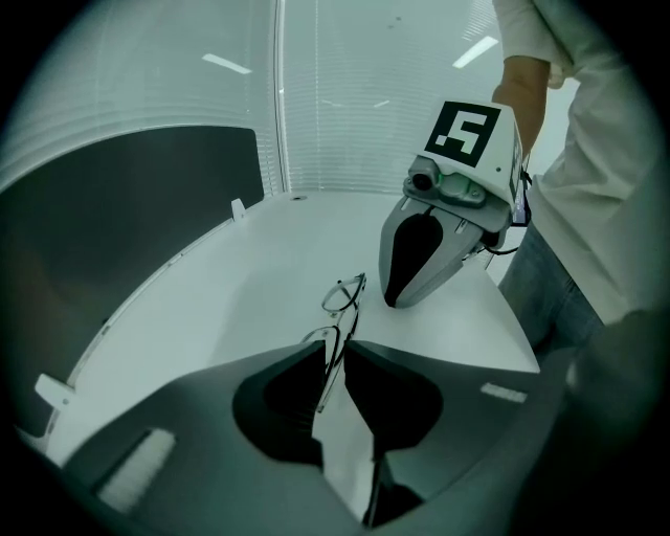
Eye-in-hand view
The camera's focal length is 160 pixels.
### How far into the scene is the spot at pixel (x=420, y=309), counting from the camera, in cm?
Roughly 18.0cm

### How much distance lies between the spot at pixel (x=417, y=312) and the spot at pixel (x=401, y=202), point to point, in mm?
Roughly 131mm

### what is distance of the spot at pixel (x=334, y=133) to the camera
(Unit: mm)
Roughly 566mm

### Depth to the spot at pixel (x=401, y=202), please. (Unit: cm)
Roughly 15.8cm

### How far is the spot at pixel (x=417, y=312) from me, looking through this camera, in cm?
Roughly 17.6cm

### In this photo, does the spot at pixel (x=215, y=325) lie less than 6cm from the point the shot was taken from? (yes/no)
No

